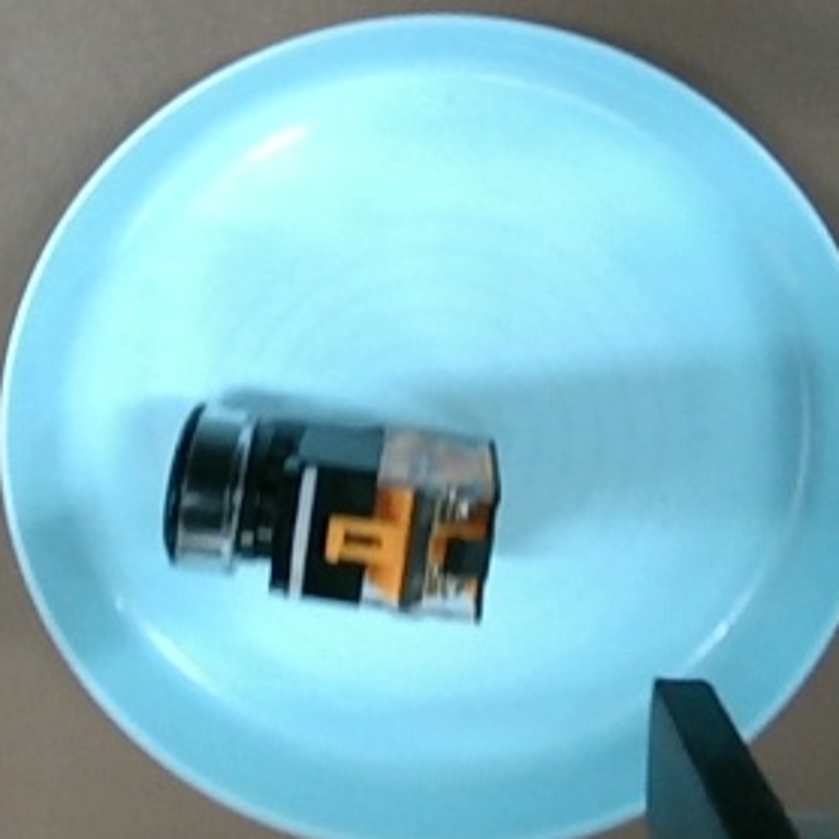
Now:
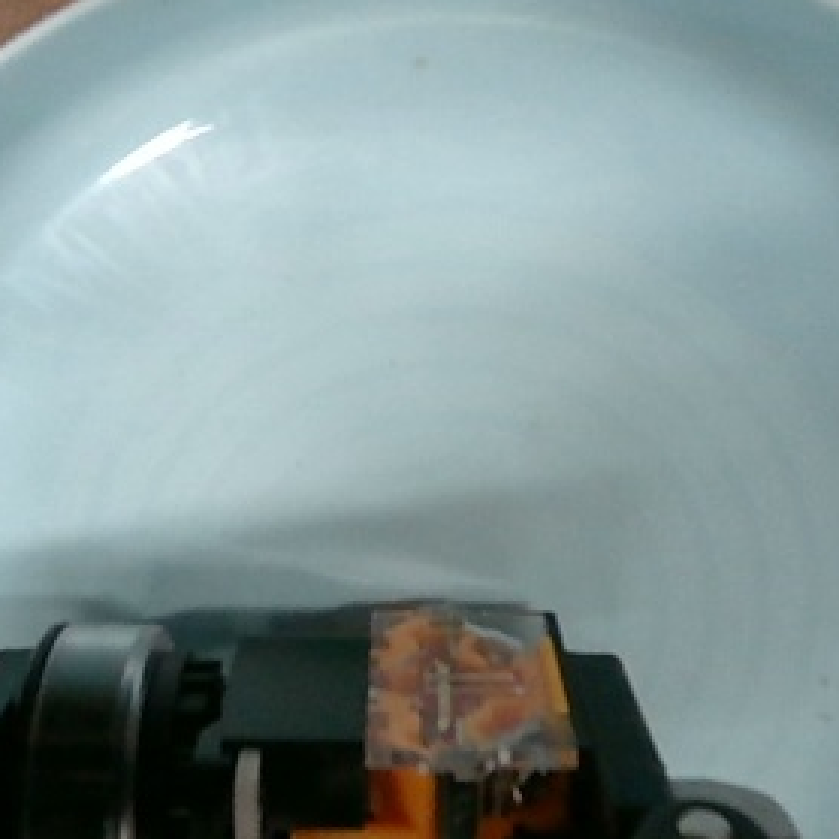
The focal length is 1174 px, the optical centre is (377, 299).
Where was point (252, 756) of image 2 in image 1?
[312, 470]
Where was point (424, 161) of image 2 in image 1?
[444, 159]
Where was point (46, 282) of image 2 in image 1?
[214, 211]
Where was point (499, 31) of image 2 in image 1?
[494, 87]
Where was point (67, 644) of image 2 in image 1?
[208, 416]
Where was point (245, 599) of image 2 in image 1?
[312, 420]
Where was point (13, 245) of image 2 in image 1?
[198, 188]
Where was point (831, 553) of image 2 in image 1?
[674, 421]
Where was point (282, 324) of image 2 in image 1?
[351, 249]
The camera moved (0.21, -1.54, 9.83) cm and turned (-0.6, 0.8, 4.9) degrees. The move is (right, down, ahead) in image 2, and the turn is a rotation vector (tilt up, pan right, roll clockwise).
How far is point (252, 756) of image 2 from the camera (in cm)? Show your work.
Same point in image 1: (312, 470)
Lens distortion: small
With the camera's turn undone = (312, 470) rotated by (0.6, -0.8, -4.9) degrees = (310, 463)
Parallax in y = 463 − 756 = -293 px
Pixels from centre = 463 − 299 = 164 px
Depth = (focal length × move down − pixels from centre × move ahead) / parallax = (1174 × (-1.54) − 164 × 9.83) / (-293) = (-1807.96 − 1612.12) / (-293) = -3420.08 / (-293) = 11.7 cm
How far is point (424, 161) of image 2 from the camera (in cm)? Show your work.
Same point in image 1: (444, 159)
Lens distortion: small
With the camera's turn undone = (444, 159) rotated by (0.6, -0.8, -4.9) degrees = (415, 142)
Parallax in y = 142 − 161 = -19 px
Pixels from centre = 142 − 299 = -157 px
Depth = (focal length × move down − pixels from centre × move ahead) / parallax = (1174 × (-1.54) − (-157) × 9.83) / (-19) = (-1807.96 − (-1543.31)) / (-19) = -264.65 / (-19) = 13.9 cm
